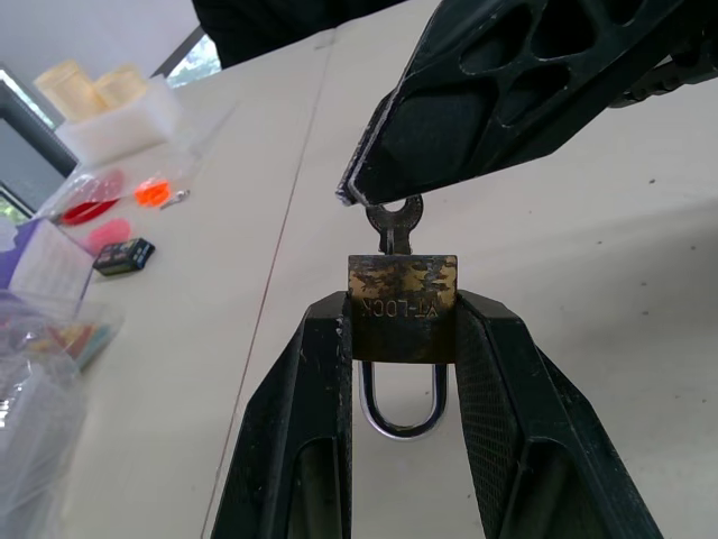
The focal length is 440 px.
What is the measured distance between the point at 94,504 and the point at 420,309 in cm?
23.6

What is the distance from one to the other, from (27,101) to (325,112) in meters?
0.658

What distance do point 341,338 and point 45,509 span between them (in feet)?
0.842

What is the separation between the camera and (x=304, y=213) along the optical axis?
0.337 m

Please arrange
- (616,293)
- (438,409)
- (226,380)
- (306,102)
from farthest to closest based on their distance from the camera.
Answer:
(306,102) > (226,380) > (616,293) > (438,409)

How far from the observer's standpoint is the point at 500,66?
0.215 feet

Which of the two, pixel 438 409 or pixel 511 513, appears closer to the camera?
pixel 511 513

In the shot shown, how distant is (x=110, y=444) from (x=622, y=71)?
293 millimetres

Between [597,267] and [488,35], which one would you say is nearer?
[488,35]

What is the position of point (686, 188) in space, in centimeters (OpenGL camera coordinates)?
(17.0, 4.3, -22.6)

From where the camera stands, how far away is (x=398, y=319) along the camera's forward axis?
93mm

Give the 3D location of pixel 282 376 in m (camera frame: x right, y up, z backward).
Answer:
(-0.012, -0.017, -0.071)

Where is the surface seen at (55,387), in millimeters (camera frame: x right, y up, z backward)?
(-179, -69, -257)

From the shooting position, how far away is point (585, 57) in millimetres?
64

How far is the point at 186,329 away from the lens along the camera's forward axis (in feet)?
0.968

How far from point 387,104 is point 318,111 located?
39.7 centimetres

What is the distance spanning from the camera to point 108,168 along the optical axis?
52.7 centimetres

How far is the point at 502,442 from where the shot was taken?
0.064m

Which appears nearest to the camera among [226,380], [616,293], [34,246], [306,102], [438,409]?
[438,409]

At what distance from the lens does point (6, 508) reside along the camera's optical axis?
0.219 metres

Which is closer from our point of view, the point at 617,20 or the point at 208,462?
the point at 617,20

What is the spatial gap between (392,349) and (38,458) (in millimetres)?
246

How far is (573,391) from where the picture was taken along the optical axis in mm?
66
